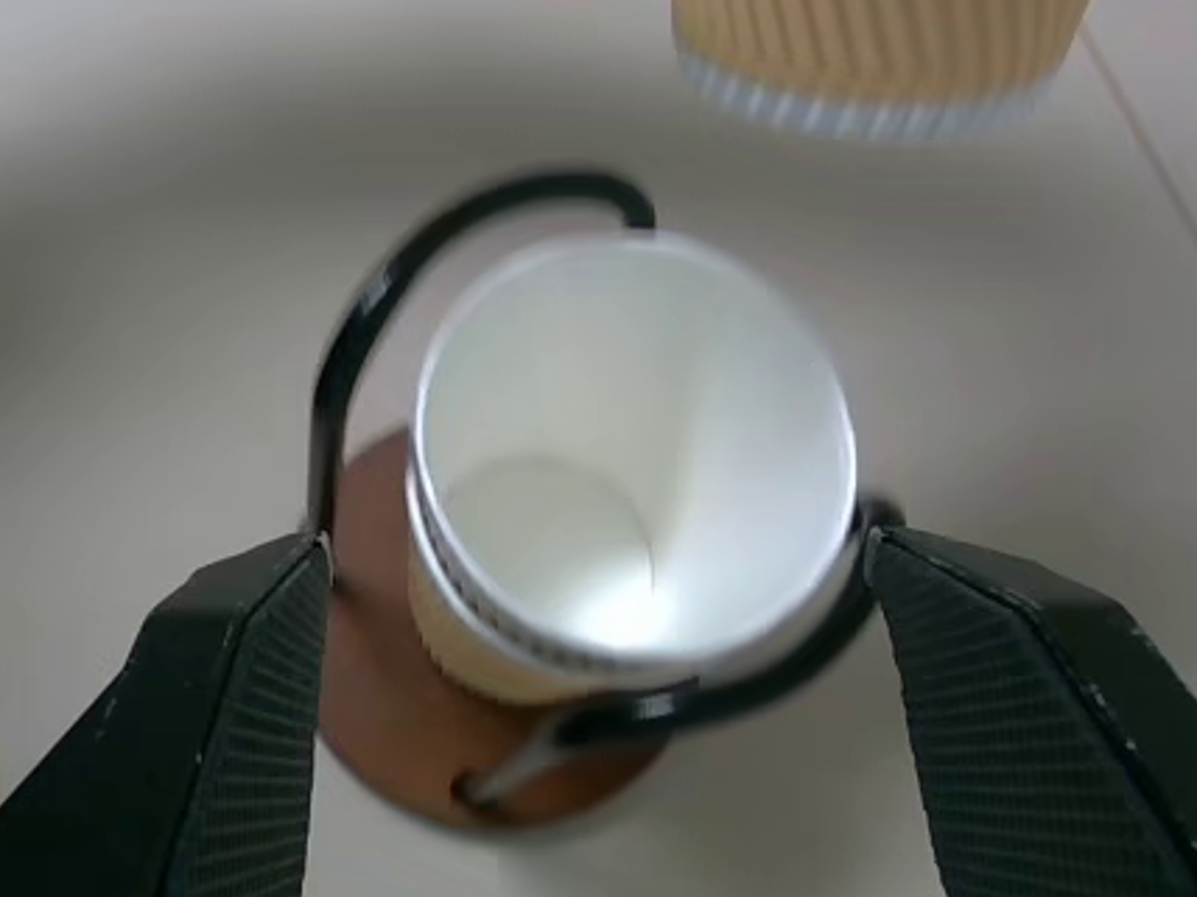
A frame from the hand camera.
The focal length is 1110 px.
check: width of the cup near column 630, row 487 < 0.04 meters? No
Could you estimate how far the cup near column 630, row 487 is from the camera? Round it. 0.26 meters.
